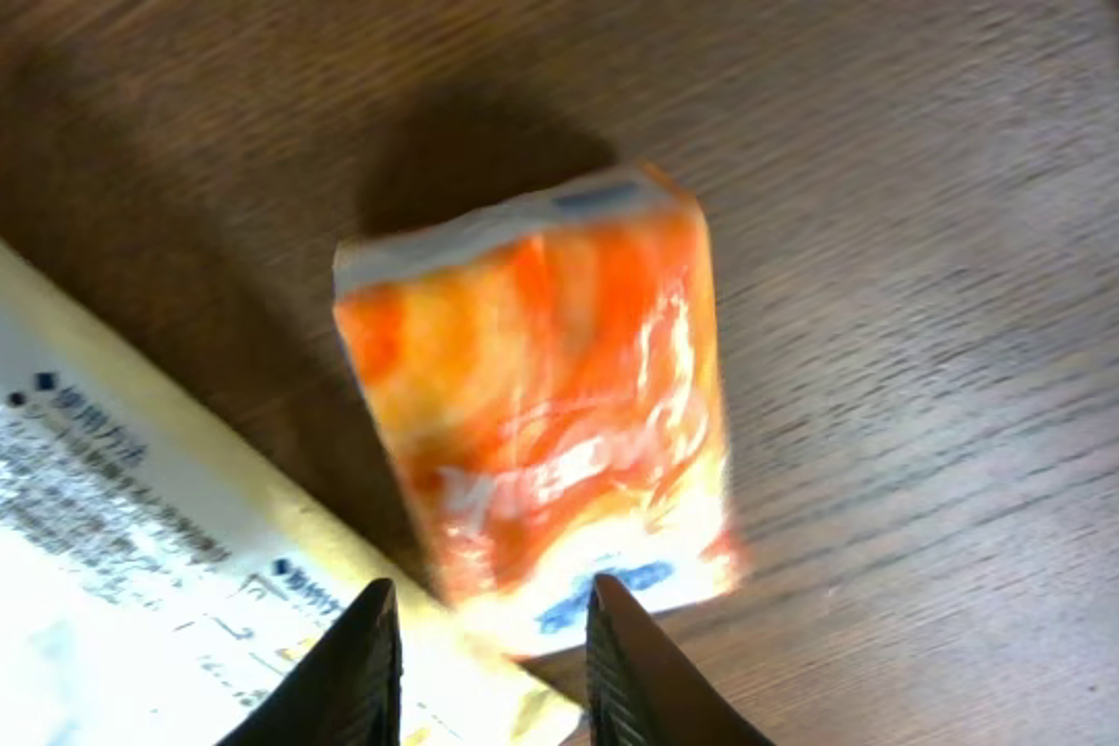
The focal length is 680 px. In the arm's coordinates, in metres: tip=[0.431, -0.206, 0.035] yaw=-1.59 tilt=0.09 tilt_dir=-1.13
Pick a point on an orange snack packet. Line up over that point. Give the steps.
Orange snack packet: at (527, 322)
Going straight down, the gripper lands at: (490, 575)
Offset right in the image ≈ 0.005 m
Offset up in the image ≈ 0.040 m
Image right, in the arm's axes = (cos(yaw), sin(yaw)) = (cos(-1.59), sin(-1.59)) = (-0.019, -1.000)
Image up, in the arm's axes = (-sin(yaw), cos(yaw)) = (1.000, -0.019)
Move = offset right × image right + offset up × image up = 0.005 × (-0.019, -1.000) + 0.040 × (1.000, -0.019) = (0.040, -0.006) m
New position = tip + move = (0.431, -0.206) + (0.040, -0.006) = (0.471, -0.212) m
Length of the move = √(0.040² + (-0.006)²) = 0.040 m
Lined up before moving (within 0.02 m)? 0.040 ≥ 0.02, so no
